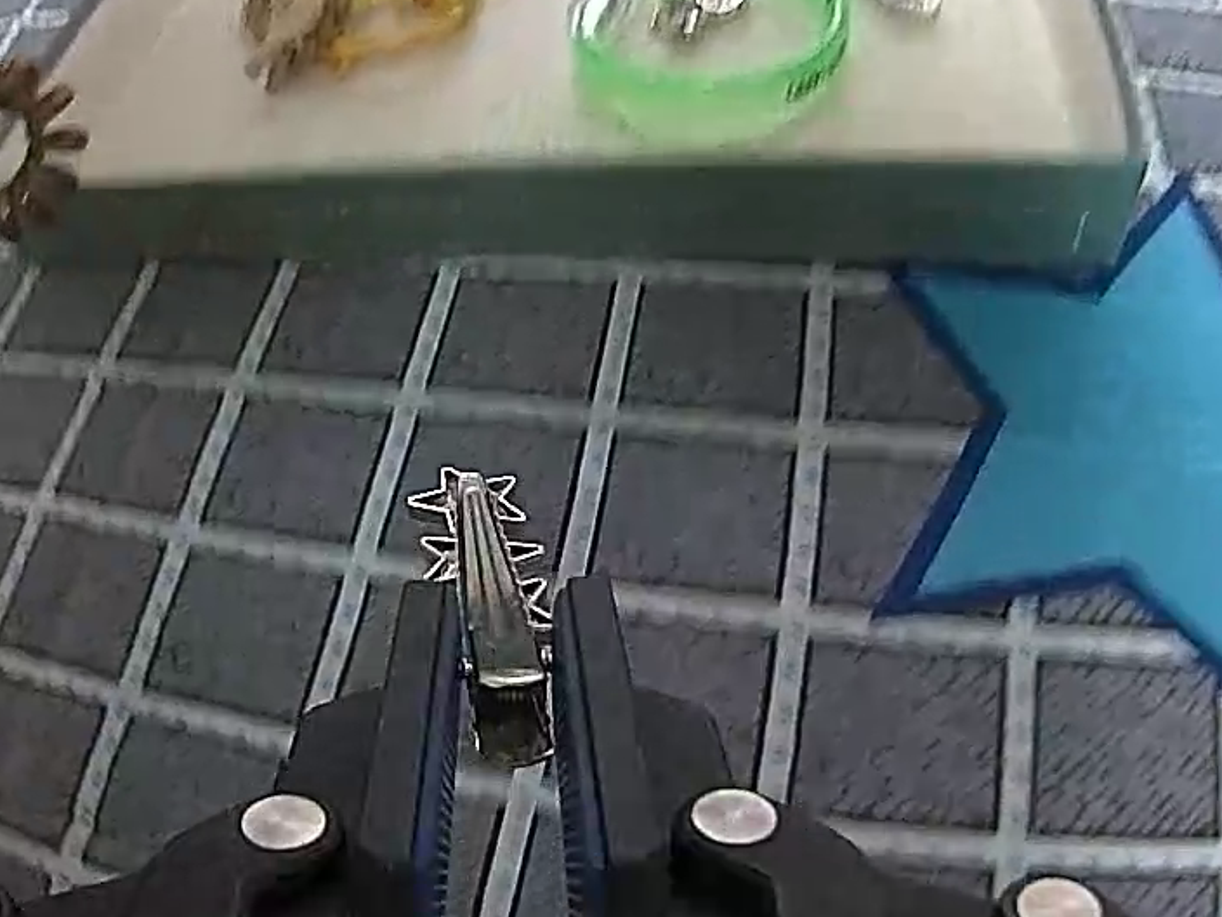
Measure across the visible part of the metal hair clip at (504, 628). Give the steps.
Actual span ~ 3.8 cm
Edge pixels: (455, 469), (544, 758)
Span in the image = sqrt((544 - 455)**2 + (758 - 469)**2) = 302 px
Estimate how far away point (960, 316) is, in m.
0.21
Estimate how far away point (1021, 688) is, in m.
0.17
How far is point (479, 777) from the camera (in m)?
0.18
